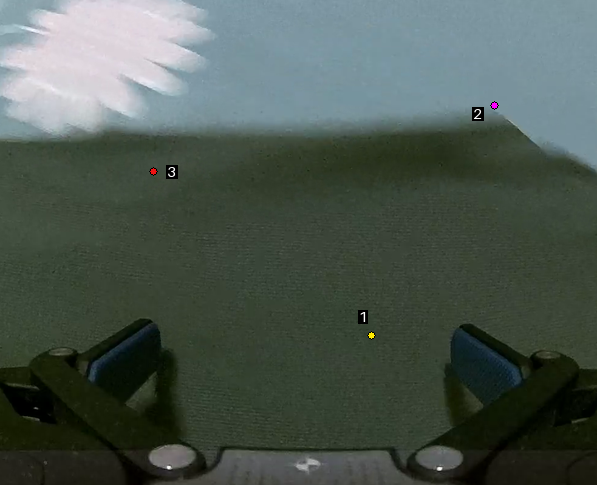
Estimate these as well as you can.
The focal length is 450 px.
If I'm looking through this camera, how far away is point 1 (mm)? approx. 174 mm
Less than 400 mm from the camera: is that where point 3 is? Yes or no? yes
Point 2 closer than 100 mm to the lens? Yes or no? no
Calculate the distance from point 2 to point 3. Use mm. approx. 193 mm
